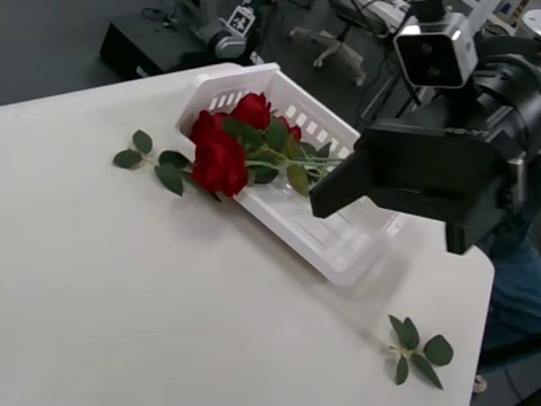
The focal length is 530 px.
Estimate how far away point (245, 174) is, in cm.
73.0
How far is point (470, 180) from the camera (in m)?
0.33
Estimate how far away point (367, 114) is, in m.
3.61
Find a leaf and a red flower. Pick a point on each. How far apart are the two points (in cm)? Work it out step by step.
Leaf: at (439, 350), depth ≈ 75.5 cm
Red flower: at (256, 111), depth ≈ 80.1 cm
Offset in the image plane ≈ 44.1 cm
Depth offset = 80.1 - 75.5 = 4.6 cm
Straight-line distance = sqrt(offset in the image plane^2 + depth offset^2) = sqrt(44.1^2 + 4.6^2) = 44.3 cm
